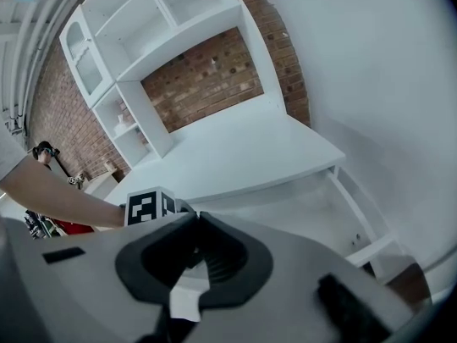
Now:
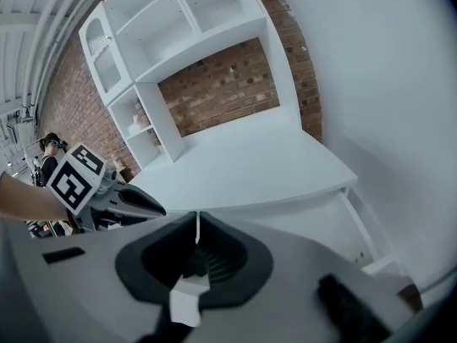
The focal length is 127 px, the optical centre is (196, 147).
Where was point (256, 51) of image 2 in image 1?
[236, 40]
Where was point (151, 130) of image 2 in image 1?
[138, 128]
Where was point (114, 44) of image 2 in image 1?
[94, 46]
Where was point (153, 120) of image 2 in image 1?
[138, 118]
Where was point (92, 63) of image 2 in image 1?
[74, 67]
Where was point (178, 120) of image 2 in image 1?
[165, 116]
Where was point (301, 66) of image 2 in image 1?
[283, 52]
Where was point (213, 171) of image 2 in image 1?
[200, 162]
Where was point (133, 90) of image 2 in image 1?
[115, 89]
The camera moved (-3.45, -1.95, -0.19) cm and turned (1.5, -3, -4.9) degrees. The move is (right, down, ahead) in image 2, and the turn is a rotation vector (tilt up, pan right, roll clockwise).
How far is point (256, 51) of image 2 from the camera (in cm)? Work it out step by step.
Same point in image 1: (236, 40)
Lens distortion: too large to triangulate
Depth ≈ 64.7 cm
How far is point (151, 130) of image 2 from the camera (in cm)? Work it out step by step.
Same point in image 1: (138, 128)
Lens distortion: small
With the camera's turn undone = (138, 128) rotated by (-1.5, 3, 4.9) degrees = (148, 127)
Shift in x = 148 - 151 = -3 px, too small to triangulate
Depth ≈ 103.6 cm
